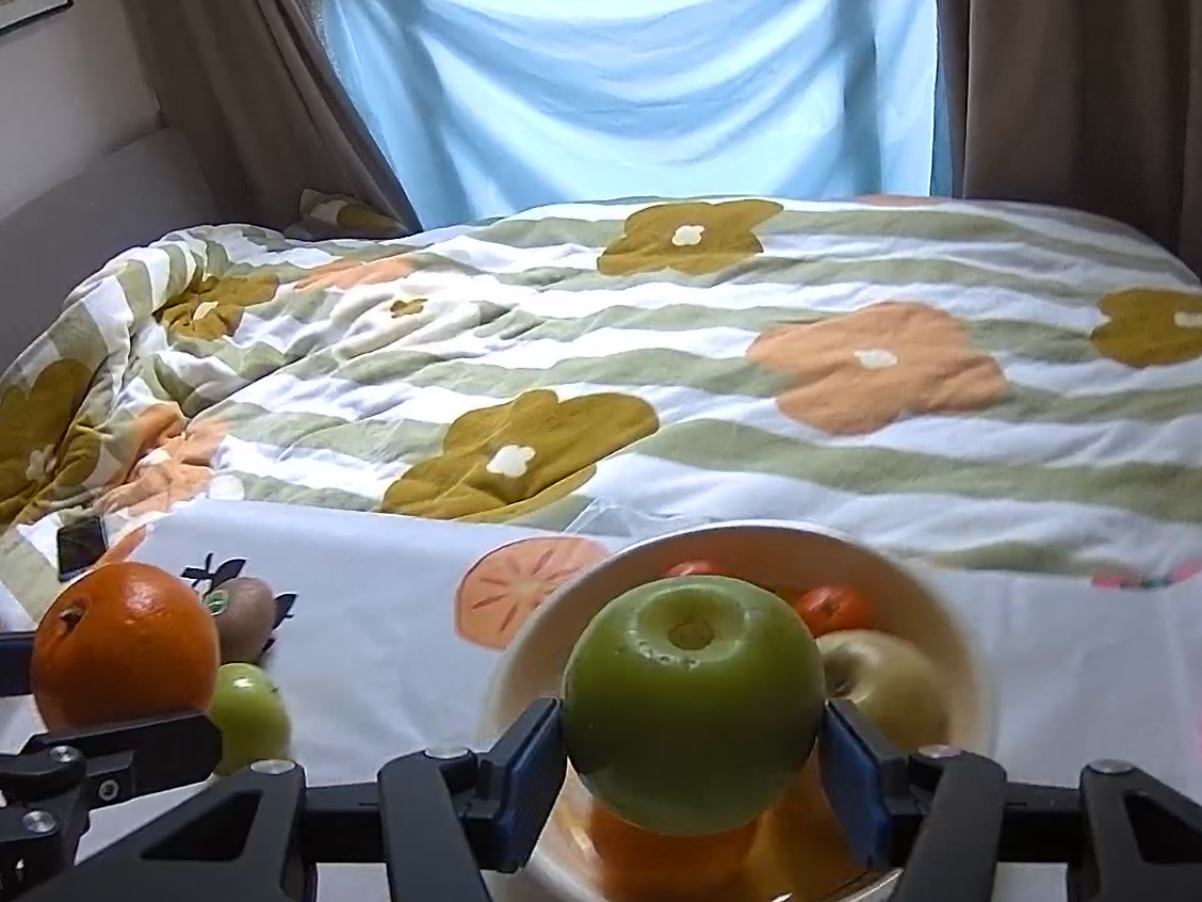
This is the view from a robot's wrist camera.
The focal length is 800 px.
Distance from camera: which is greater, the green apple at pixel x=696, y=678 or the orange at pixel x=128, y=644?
The orange.
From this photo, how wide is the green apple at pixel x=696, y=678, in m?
Approx. 0.04 m.
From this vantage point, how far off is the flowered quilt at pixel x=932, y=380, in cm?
Approx. 82 cm.
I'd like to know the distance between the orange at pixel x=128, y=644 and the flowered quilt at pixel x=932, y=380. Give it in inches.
Approx. 31 in.
